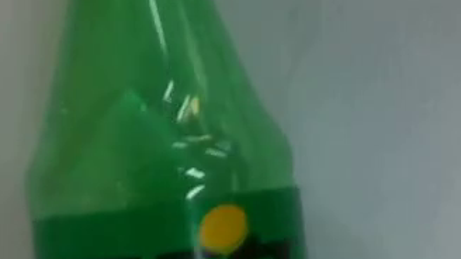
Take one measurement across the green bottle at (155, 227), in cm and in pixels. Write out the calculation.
True size ~ 5.8 cm
Opposite edges: (35, 241), (300, 212)
Size in the image = sqrt((300 - 35)**2 + (241 - 212)**2) = 267 px
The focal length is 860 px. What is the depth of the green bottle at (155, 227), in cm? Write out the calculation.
Depth = focal length * true size / size in the image = 860 * 5.8 / 267 = 18.7 cm
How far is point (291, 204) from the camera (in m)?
0.19
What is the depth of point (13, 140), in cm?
22.8
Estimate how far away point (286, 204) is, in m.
0.18
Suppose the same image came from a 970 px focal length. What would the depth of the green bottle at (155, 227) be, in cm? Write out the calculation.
Depth = focal length * true size / size in the image = 970 * 5.8 / 267 = 21.1 cm
